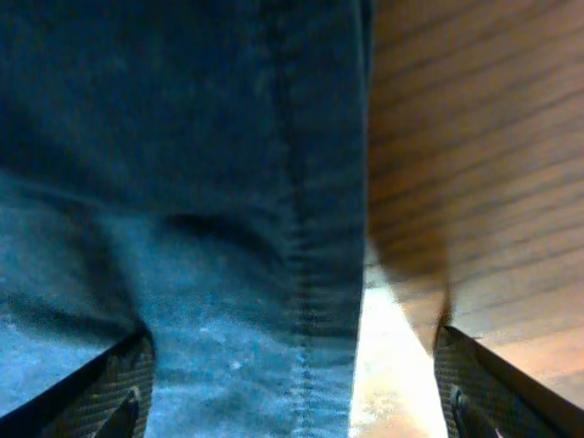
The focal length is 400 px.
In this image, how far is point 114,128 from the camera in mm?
68

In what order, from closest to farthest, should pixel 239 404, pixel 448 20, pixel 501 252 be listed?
pixel 448 20
pixel 501 252
pixel 239 404

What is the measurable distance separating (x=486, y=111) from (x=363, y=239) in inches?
1.26

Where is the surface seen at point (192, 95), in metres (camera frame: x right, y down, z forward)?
(-0.017, -0.021, 0.066)

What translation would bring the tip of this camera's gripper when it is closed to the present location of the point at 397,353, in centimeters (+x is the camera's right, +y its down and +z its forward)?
(2.6, -0.2, 0.1)

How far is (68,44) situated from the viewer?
0.202ft

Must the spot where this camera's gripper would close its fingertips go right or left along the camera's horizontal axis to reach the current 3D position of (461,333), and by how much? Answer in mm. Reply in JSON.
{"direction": "right", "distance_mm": 37}

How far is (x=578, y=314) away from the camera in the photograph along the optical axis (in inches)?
3.51

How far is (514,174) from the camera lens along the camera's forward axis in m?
0.074

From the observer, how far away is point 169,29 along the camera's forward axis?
60 millimetres

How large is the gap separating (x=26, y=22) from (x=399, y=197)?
0.226 ft

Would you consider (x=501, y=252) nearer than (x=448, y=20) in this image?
No

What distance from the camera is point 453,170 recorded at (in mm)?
73

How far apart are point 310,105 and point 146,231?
4.2 centimetres

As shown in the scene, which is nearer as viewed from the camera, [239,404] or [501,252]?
[501,252]

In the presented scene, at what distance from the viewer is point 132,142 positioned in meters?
0.070

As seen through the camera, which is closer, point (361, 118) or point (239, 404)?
point (361, 118)

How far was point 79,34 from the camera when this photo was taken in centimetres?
6.1

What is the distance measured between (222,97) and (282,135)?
1.2cm

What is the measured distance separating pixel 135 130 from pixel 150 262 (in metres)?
0.029

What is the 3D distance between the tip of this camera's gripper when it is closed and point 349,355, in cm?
1.5

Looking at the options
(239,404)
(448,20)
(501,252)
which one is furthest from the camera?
(239,404)

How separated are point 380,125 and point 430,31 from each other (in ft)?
0.054

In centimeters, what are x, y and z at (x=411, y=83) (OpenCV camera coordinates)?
(2.0, -2.3, 6.6)

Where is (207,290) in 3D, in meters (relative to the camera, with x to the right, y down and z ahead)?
(-0.018, 0.015, 0.086)

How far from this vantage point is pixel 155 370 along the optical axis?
99 millimetres
